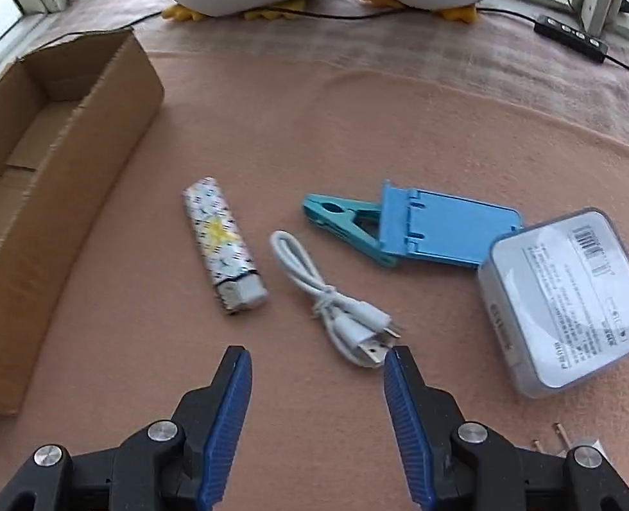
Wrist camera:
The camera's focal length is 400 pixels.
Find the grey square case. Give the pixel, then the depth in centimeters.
[568, 300], 13.8 cm
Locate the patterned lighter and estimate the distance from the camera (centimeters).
[222, 252], 20.2 cm
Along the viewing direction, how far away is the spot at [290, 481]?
About 15.9 cm.
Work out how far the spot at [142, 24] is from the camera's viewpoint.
About 36.3 cm.
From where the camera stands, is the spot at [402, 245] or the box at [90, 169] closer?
The spot at [402, 245].
